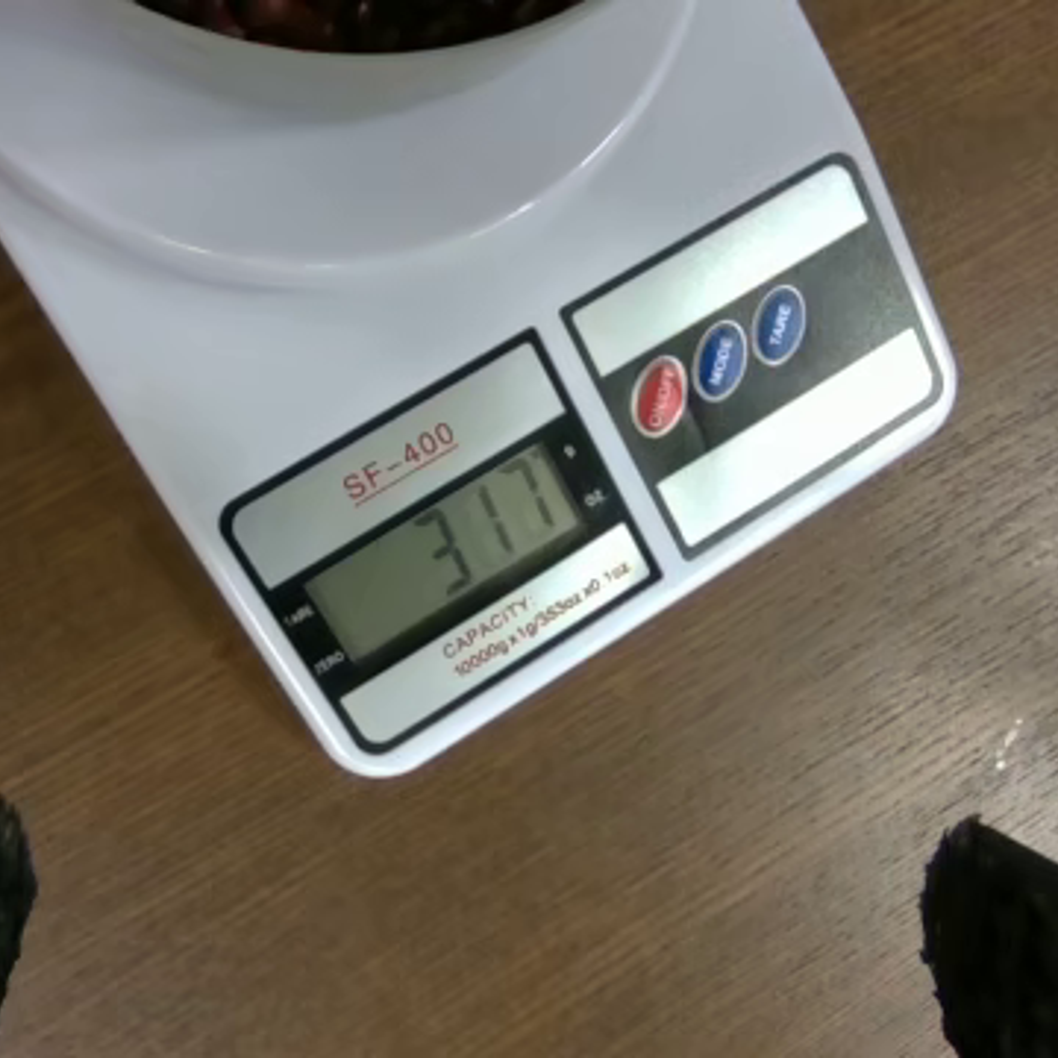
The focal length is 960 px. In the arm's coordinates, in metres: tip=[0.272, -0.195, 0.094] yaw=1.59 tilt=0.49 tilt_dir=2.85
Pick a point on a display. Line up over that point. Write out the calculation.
Display: at (504, 515)
Where the gripper would land: (418, 712)
Gap right in the picture ≈ 0.017 m
Gap up in the picture ≈ 0.038 m
Picture right, in the arm's axes = (cos(yaw), sin(yaw)) = (cos(1.59), sin(1.59)) = (-0.019, 1.000)
Picture up, in the arm's axes = (-sin(yaw), cos(yaw)) = (-1.000, -0.019)
Move = gap right * picture right + gap up * picture up = 0.017 * (-0.019, 1.000) + 0.038 * (-1.000, -0.019) = (-0.038, 0.016) m
New position = tip + move = (0.272, -0.195) + (-0.038, 0.016) = (0.234, -0.179) m
Distance to move = sqrt((-0.038)^2 + 0.016^2) = 0.041 m
Lined up before the move (within 0.02 m)? 0.041 >= 0.02, so no
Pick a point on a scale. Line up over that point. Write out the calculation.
Scale: at (504, 336)
Where the gripper would land: (418, 712)
Gap right in the picture ≈ 0.015 m
Gap up in the picture ≈ 0.071 m
Picture right, in the arm's axes = (cos(yaw), sin(yaw)) = (cos(1.59), sin(1.59)) = (-0.019, 1.000)
Picture up, in the arm's axes = (-sin(yaw), cos(yaw)) = (-1.000, -0.019)
Move = gap right * picture right + gap up * picture up = 0.015 * (-0.019, 1.000) + 0.071 * (-1.000, -0.019) = (-0.071, 0.014) m
New position = tip + move = (0.272, -0.195) + (-0.071, 0.014) = (0.201, -0.181) m
Distance to move = sqrt((-0.071)^2 + 0.014^2) = 0.072 m
Lined up before the move (within 0.02 m)? 0.072 >= 0.02, so no
